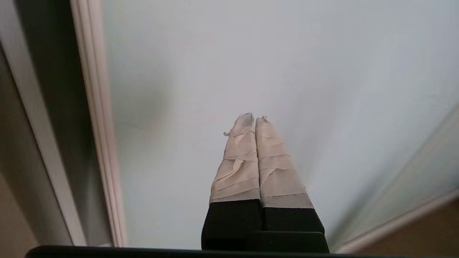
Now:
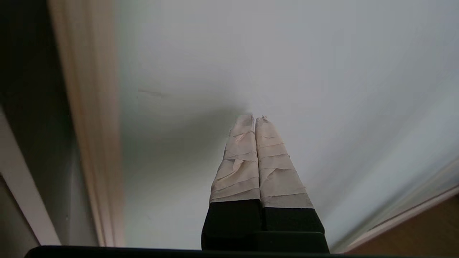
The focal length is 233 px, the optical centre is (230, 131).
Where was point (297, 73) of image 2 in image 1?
[238, 113]
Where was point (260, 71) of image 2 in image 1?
[212, 114]
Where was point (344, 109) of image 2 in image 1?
[281, 132]
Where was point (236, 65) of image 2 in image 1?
[196, 113]
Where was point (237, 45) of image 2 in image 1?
[194, 102]
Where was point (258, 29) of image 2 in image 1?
[206, 93]
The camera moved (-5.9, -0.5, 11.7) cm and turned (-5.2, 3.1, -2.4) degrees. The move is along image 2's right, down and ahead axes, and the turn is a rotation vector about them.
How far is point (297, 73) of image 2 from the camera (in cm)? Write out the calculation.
Same point in image 1: (238, 113)
Lens distortion: small
Corrected for the turn = (238, 113) rotated by (5.2, -3.1, 2.4) degrees = (227, 92)
Shift in x = 227 - 297 = -70 px
Pixels from centre = 227 - 230 = -3 px
Depth = (focal length * move right - pixels from centre * move ahead) / shift = (233 * (-5.9) - (-3) * 11.7) / (-70) = (-1374.7 - (-35.1)) / (-70) = -1339.6 / (-70) = 19.1 cm
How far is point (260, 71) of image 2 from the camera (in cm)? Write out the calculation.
Same point in image 1: (212, 114)
Lens distortion: small
Corrected for the turn = (212, 114) rotated by (5.2, -3.1, 2.4) degrees = (200, 91)
Shift in x = 200 - 260 = -60 px
Pixels from centre = 200 - 230 = -30 px
Depth = (focal length * move right - pixels from centre * move ahead) / shift = (233 * (-5.9) - (-30) * 11.7) / (-60) = (-1374.7 - (-351)) / (-60) = -1023.7 / (-60) = 17.1 cm
